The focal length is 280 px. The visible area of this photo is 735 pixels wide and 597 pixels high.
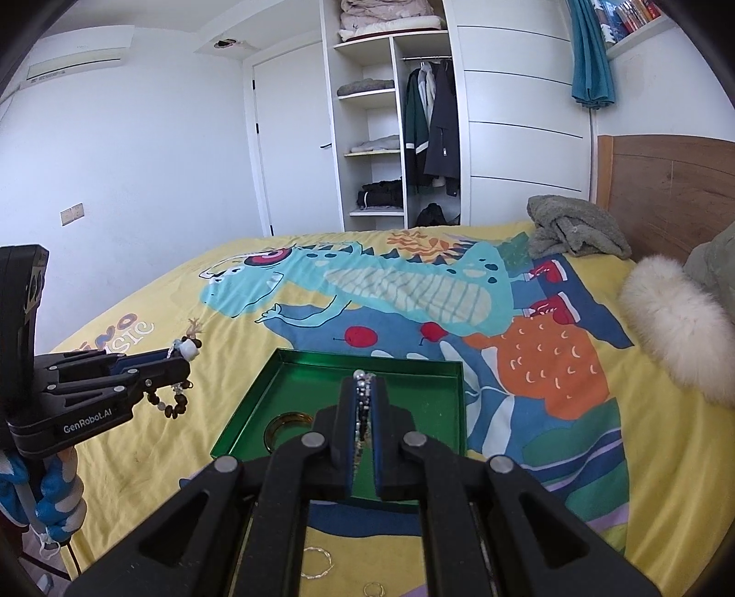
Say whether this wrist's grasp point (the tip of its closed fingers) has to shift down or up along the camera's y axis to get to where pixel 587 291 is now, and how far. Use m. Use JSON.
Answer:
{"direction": "up", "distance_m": 0.073}

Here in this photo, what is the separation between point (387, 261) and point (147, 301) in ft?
2.778

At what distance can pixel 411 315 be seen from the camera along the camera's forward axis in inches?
21.70

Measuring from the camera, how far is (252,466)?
68mm

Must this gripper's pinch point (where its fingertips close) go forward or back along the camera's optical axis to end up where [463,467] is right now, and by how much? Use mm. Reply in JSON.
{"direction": "back", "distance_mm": 61}

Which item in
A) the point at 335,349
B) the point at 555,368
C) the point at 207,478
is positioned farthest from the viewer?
the point at 335,349

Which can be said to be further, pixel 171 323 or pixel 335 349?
pixel 171 323

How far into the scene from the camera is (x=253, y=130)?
208.1 centimetres

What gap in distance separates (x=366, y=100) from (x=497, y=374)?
1749 millimetres

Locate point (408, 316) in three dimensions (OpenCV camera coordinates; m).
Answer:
(0.087, 0.013, 0.550)

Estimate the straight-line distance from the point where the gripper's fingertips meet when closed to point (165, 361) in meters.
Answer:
0.144

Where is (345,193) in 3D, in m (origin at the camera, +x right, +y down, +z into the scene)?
(-0.112, -0.702, 1.608)

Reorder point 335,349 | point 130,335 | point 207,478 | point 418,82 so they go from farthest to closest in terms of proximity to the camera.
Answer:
point 418,82, point 130,335, point 335,349, point 207,478

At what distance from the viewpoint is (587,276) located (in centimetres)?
48.0

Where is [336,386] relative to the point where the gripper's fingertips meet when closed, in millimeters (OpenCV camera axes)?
(-43, 81, 286)

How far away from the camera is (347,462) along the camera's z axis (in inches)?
2.86

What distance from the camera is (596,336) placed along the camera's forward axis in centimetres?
32.6

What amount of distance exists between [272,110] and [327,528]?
2729 mm

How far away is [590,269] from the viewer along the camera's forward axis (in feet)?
1.623

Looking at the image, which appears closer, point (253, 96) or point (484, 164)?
point (484, 164)

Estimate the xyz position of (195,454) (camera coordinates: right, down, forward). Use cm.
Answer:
(-24.0, 20.7, 30.9)

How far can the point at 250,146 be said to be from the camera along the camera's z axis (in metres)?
2.171

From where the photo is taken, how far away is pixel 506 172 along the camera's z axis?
1186 mm

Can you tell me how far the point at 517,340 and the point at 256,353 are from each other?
477mm

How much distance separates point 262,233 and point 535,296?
101.93 inches

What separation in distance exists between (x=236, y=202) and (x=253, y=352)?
7.313ft

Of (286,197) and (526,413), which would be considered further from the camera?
(286,197)
